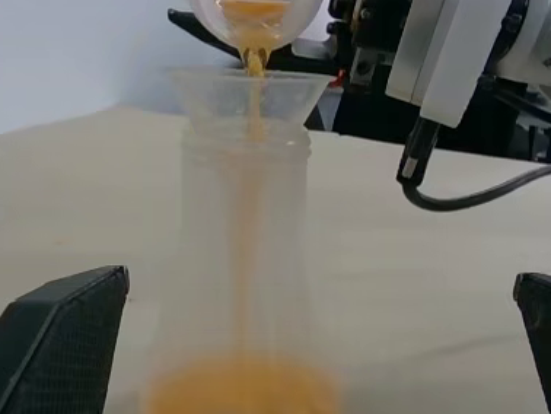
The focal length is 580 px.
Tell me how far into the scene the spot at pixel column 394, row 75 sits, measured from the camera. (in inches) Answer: 8.4 in
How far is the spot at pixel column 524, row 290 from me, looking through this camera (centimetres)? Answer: 9.9 cm
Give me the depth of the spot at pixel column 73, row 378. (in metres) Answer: 0.074 m
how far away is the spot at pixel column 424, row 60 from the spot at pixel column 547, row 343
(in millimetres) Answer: 139 mm
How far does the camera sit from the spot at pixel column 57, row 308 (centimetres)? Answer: 7.3 cm
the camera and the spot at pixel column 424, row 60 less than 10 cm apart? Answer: no
